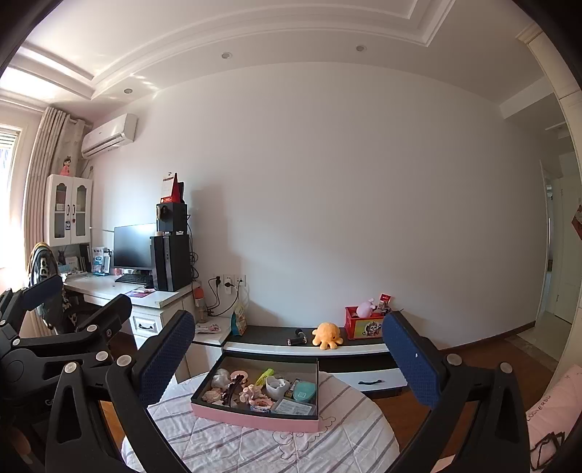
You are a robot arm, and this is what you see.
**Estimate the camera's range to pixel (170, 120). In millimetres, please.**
Estimated at 1603mm.

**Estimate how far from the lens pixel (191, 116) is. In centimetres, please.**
Approximately 158.4cm.

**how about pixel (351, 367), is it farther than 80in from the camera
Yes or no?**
No.

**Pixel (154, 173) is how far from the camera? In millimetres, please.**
It's 1642mm away.

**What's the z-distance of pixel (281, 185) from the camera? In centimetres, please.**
It's about 156.1cm away.

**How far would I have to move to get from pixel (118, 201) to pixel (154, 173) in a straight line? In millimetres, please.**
Around 524mm, point to point.

